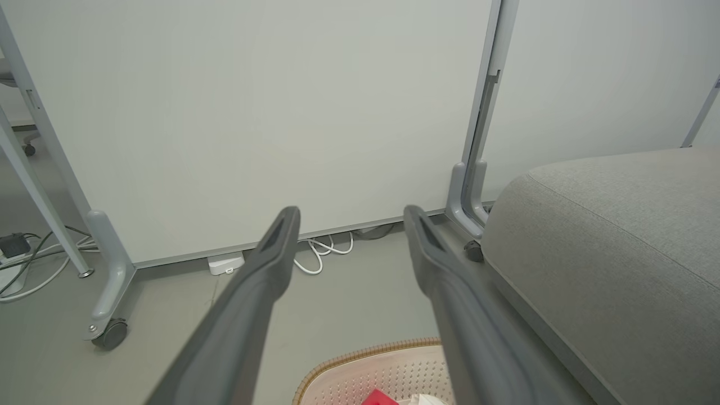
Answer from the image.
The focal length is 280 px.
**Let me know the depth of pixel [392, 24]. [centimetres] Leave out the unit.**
61

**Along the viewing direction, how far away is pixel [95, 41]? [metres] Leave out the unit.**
0.47

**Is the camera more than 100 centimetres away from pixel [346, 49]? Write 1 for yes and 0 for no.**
0

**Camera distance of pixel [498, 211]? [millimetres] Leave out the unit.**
609

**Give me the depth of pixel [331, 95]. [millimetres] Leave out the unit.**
643

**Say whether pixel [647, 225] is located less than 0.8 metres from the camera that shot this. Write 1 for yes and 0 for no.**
1

